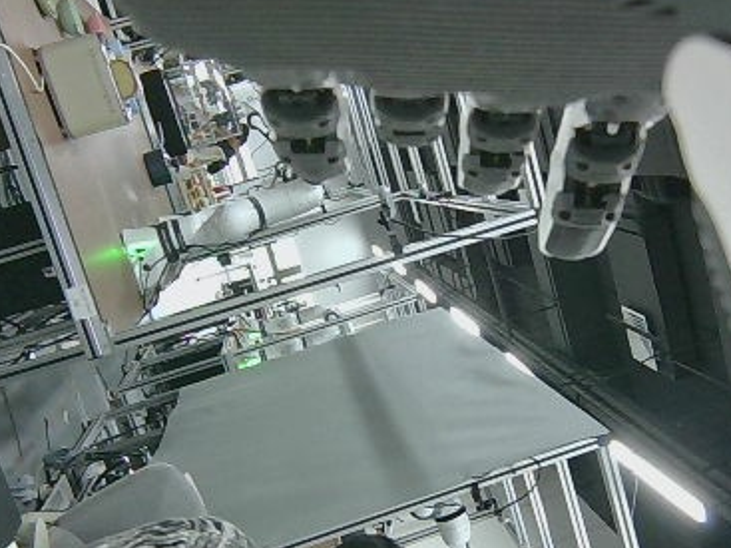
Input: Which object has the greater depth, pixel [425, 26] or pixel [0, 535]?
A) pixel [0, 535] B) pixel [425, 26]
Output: A)
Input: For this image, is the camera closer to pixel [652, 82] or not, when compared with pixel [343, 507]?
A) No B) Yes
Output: B)
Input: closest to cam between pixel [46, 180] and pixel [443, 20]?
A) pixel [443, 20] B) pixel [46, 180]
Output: A)
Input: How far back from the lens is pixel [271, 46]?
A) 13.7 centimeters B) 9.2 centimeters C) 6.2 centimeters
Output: B)
